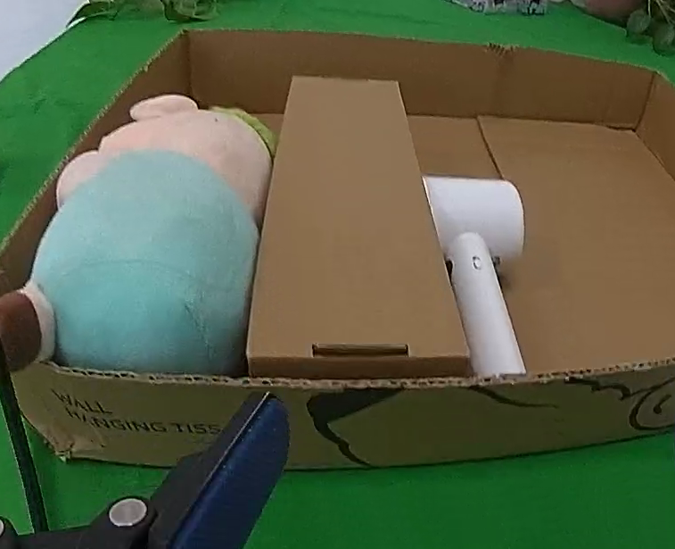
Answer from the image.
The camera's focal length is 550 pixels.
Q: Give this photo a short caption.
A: Plush toy, carton and hair dryer in a box
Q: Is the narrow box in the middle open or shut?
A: Shut
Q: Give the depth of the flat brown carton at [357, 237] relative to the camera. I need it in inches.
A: 9.4 inches
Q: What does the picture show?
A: A shallow open cardboard box on a green surface holds a pink and teal plush toy, a narrow brown carton and a white hair dryer, with part of a gripper in front.
